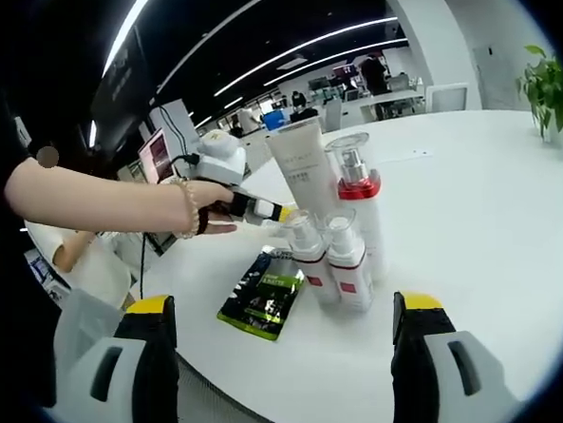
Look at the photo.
Query: I need to know which is nearer the camera, the spot at 296,115 or the spot at 234,184.
Result: Going with the spot at 234,184.
Query: What's the camera-distance offset of the spot at 245,100 beyond the spot at 341,161? No need to be exact.
Result: The gap is 4.7m.
Query: depth from camera for the spot at 260,86
No need to be exact.
Result: That's 4.7m.
Query: Depth of the spot at 252,150 from the viewer? No need to be exact.
Result: 3.0m or so.
Query: Along the viewing direction, how far away is the spot at 253,148? No need to be exact.
Result: Around 3.0m.
Query: dist the spot at 296,115 to the spot at 234,184? No need to be exact.
Result: roughly 2.7m
